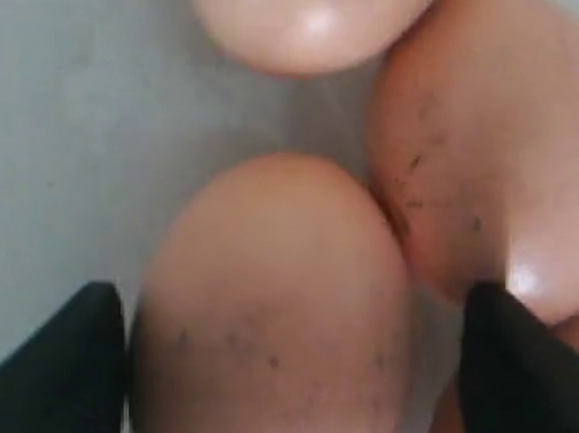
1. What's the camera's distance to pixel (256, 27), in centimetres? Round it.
It's 11 cm away.
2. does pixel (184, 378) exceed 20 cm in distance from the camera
Nope
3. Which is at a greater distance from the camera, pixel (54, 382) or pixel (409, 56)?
Pixel (409, 56) is the more distant one.
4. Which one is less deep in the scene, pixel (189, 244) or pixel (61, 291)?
Pretty sure it's pixel (189, 244).
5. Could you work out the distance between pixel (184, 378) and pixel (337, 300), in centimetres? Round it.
Best guess: 2 cm.
